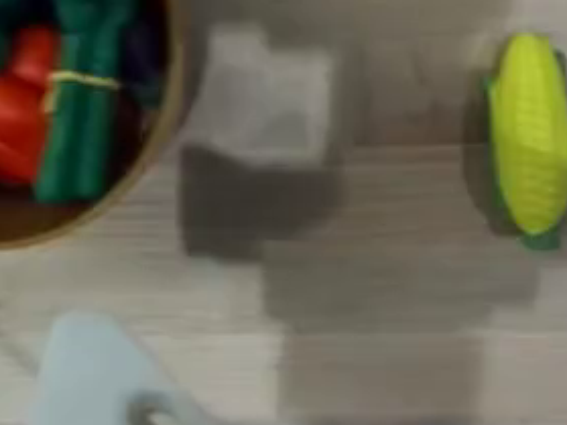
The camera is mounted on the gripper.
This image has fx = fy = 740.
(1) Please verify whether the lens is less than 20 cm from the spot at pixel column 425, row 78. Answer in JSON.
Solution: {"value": false}
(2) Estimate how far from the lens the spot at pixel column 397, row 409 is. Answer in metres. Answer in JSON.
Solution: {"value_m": 0.356}
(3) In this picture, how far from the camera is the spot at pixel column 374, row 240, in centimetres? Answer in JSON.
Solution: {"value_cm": 35.5}
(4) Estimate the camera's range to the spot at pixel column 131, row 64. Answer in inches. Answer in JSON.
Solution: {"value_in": 11.7}
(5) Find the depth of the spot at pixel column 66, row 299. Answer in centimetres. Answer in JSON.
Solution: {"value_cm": 35.4}
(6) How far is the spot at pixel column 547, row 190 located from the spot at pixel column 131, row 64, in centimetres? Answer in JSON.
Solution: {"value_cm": 18.2}
